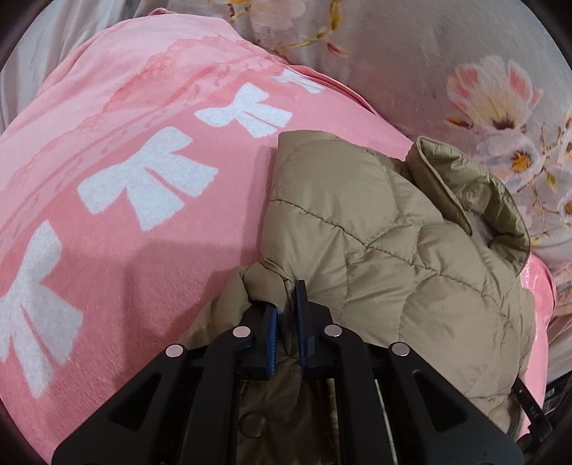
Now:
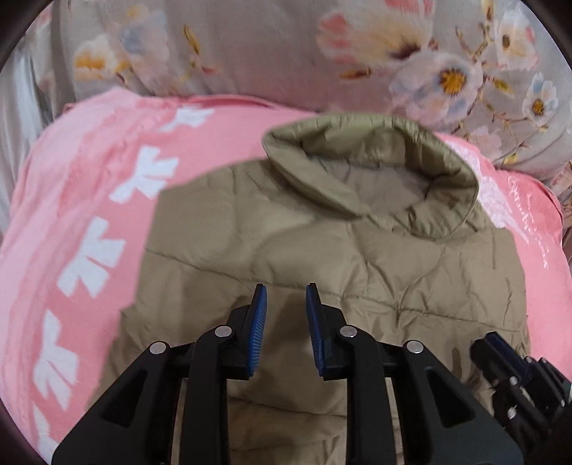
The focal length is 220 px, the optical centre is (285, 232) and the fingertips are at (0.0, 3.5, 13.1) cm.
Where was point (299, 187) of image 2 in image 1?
[442, 198]
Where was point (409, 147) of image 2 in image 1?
[491, 203]
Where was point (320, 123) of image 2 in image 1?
[452, 153]
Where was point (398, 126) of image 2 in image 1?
[493, 182]
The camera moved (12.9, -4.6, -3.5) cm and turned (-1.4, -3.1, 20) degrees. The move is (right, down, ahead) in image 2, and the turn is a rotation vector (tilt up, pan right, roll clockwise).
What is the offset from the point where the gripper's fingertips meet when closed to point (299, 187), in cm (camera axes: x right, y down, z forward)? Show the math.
In image 1: (442, 198)
Lens distortion: too large to triangulate
Estimated depth ≈ 21.1 cm
Right of the camera = (x - centre x) · depth / focal length = (299 - 285) · 21.1 / 220 = 1.3 cm
Down from the camera = (y - centre y) · depth / focal length = (187 - 232) · 21.1 / 220 = -4.3 cm
Offset = (right, down, depth) - fingertips = (1.3, -4.3, 21.1) - (0.0, 3.5, 13.1) = (1.3, -7.8, 8.0) cm
Is that point where the fingertips would close? no
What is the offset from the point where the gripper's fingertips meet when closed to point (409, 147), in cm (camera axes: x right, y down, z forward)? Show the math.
In image 1: (491, 203)
Lens distortion: too large to triangulate
Estimated depth ≈ 23.2 cm
Right of the camera ≈ 15.6 cm
Down from the camera ≈ -10.7 cm
Offset = (right, down, depth) - fingertips = (15.6, -10.7, 23.2) - (0.0, 3.5, 13.1) = (15.6, -14.2, 10.1) cm
Is that point where the fingertips would close? no
